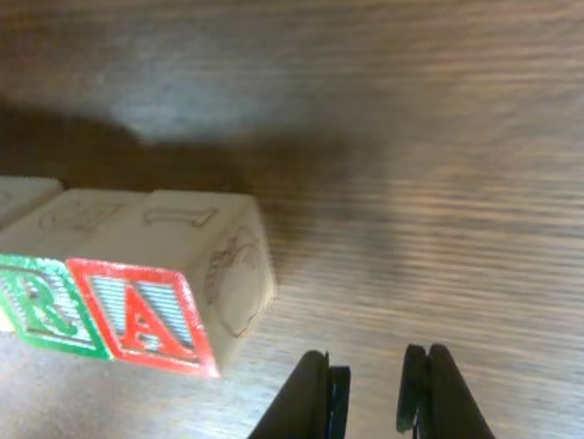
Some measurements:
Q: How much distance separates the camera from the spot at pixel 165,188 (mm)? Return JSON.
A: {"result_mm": 122}
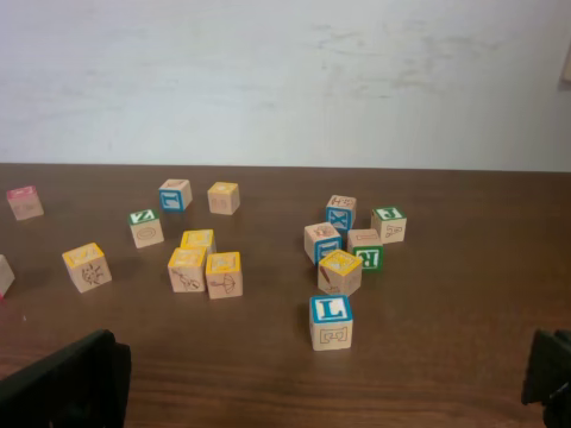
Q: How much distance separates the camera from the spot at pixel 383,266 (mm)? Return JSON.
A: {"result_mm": 397}
